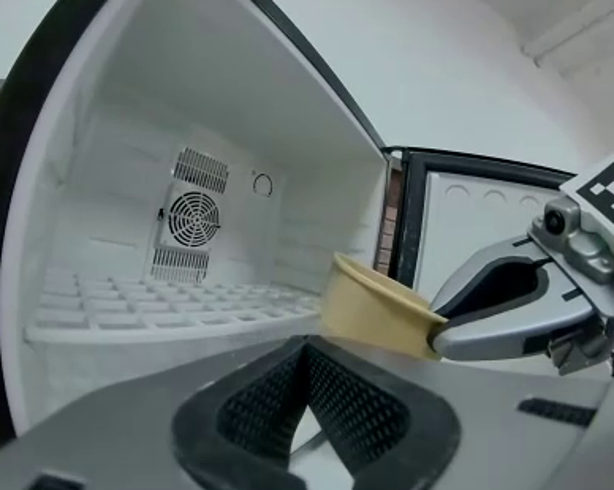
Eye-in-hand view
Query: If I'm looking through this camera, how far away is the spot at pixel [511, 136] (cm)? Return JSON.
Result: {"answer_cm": 76.8}
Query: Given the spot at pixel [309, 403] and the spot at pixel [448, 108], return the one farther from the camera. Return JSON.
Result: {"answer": "spot at pixel [448, 108]"}
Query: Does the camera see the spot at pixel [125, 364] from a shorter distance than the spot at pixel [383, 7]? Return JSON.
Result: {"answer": true}
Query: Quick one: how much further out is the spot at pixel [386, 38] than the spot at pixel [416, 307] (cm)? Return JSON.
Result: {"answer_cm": 58.8}
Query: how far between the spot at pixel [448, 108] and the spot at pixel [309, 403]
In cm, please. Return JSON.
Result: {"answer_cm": 103.1}
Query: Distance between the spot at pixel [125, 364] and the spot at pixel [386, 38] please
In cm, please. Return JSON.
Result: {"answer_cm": 119.1}
